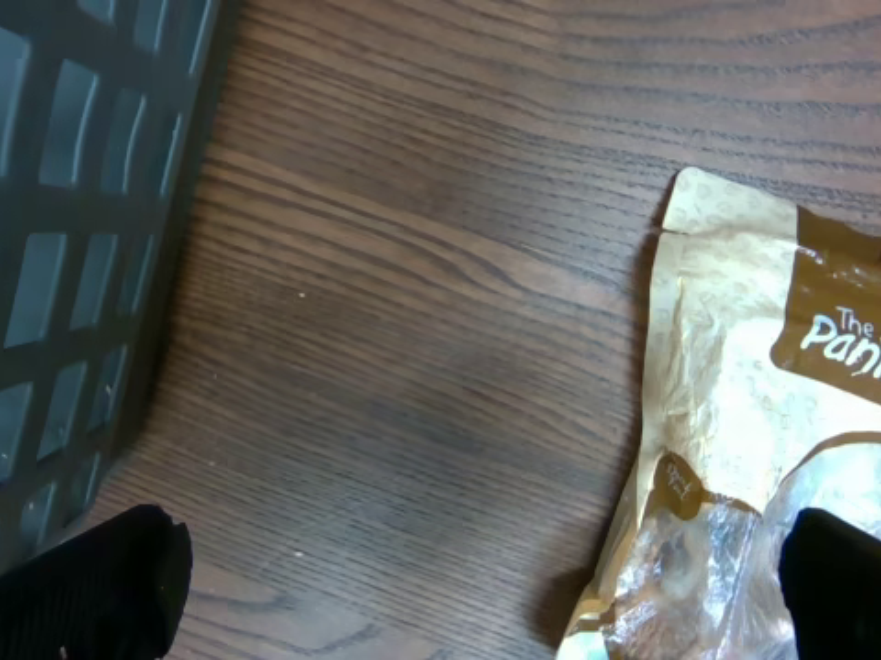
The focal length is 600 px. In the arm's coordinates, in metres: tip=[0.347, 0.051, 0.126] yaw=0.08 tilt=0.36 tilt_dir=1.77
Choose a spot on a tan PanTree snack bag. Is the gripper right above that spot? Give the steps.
Tan PanTree snack bag: pixel (848, 347)
Spot straight below the gripper: (476, 384)
Gap right in the image ≈ 0.121 m
Gap up in the image ≈ 0.020 m
Image right, in the arm's axes = (cos(yaw), sin(yaw)) = (cos(0.08), sin(0.08)) = (0.997, 0.080)
Image up, in the arm's axes = (-sin(yaw), cos(yaw)) = (-0.080, 0.997)
Move = gap right × image right + gap up × image up = 0.121 × (0.997, 0.080) + 0.020 × (-0.080, 0.997) = (0.119, 0.030) m
Goal = tip + move = (0.347, 0.051) + (0.119, 0.030) = (0.466, 0.081) m
Distance to move = √(0.119² + 0.030²) = 0.123 m
Lined up (within 0.02 m)? 0.123 ≥ 0.02, so no
